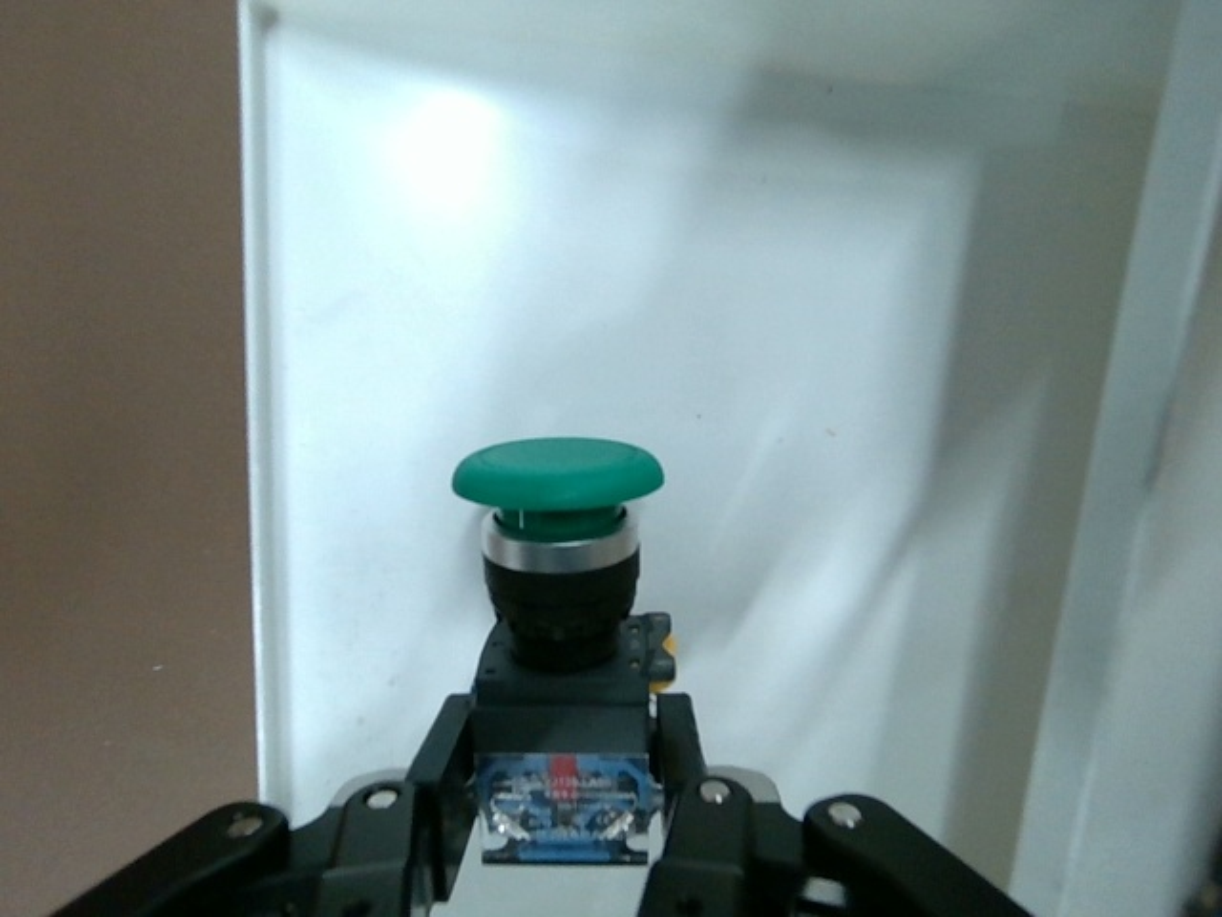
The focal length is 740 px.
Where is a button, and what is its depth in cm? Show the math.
Location: (558, 482)
Opposite edges: (455, 489), (655, 489)
Size in pixels = 655 - 455 = 200 px
True size ~ 4.0 cm
Distance = focal length * true size / size in pixels = 740 * 4.0 / 200 = 14.8 cm
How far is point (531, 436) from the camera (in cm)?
24.2
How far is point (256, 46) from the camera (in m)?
0.213
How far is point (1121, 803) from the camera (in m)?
0.217
